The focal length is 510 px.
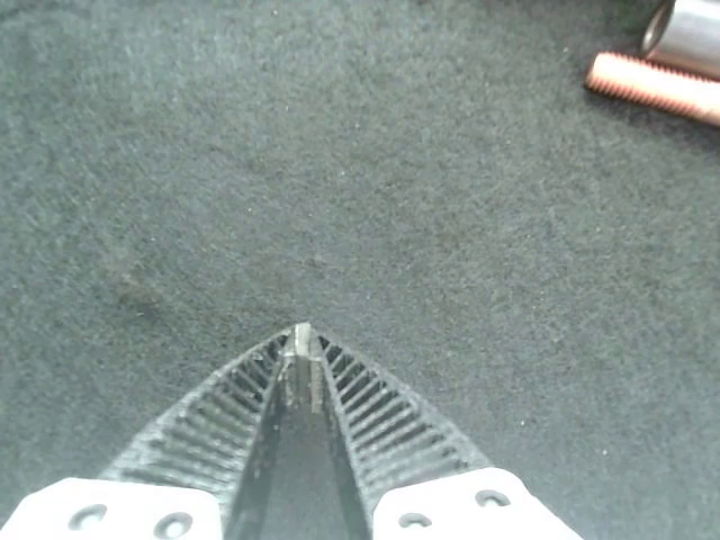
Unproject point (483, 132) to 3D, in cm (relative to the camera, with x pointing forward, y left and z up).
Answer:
(15.9, -3.8, 4.3)

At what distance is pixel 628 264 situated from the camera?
15.1cm

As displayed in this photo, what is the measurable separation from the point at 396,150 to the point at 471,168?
2.4 cm

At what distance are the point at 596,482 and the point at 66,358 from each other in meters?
0.163

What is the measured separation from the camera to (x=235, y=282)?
15.9 cm

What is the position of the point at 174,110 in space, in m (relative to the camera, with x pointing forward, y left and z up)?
(0.166, 0.061, 0.052)

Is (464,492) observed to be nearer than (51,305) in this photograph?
Yes

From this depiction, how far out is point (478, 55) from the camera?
161 millimetres

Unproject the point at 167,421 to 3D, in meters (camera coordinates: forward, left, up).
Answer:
(0.093, 0.035, -0.028)

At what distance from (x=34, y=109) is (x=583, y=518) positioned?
8.41 inches

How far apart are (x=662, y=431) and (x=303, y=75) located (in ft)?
0.499

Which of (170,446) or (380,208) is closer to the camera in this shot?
(170,446)

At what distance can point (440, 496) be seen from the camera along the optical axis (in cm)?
7.9

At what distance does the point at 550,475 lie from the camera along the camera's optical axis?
14.6 cm

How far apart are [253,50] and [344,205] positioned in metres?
0.060

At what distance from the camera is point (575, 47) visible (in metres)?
0.159

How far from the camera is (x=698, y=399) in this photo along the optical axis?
14.6 centimetres

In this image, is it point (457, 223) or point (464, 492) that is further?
point (457, 223)

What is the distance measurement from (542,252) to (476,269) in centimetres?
2.0

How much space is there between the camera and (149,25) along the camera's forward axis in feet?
0.558

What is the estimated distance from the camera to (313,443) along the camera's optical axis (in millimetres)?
149
